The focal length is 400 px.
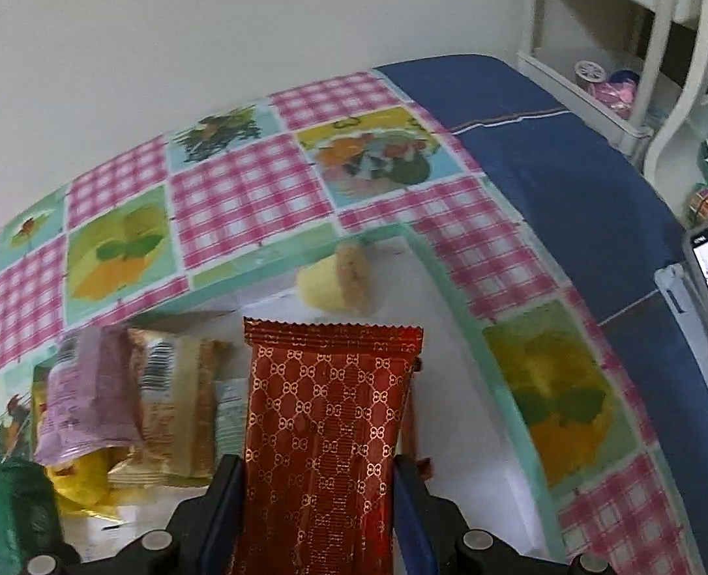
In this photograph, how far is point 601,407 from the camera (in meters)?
0.212

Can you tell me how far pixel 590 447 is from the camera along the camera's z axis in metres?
0.199

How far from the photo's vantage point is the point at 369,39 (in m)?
0.421

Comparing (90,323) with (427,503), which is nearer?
(427,503)

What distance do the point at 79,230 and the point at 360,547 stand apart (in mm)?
390

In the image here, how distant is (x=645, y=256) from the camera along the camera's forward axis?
27.6 cm

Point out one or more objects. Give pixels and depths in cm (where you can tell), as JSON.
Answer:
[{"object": "beige packet", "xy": [175, 409], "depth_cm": 19.1}, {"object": "small yellow cake", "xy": [338, 285], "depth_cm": 22.9}, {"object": "pink packet", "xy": [83, 402], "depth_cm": 16.3}, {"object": "tray", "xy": [474, 422], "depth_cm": 21.1}, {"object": "red patterned snack packet", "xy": [324, 487], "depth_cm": 10.4}, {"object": "stand", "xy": [692, 335]}]

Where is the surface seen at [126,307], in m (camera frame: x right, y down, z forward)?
(-0.179, 0.010, 0.282)

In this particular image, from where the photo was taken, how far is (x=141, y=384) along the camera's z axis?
7.62 inches

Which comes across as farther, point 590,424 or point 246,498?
point 590,424

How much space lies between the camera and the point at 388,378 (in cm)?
12.3

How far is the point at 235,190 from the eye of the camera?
1.088 ft

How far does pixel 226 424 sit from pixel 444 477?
0.398ft

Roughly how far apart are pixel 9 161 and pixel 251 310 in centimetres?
36.9

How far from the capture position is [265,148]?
0.361 m

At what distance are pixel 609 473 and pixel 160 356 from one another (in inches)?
10.95

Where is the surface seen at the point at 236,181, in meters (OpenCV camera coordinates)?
(-0.101, -0.097, 0.338)

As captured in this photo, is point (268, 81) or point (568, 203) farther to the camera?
point (268, 81)
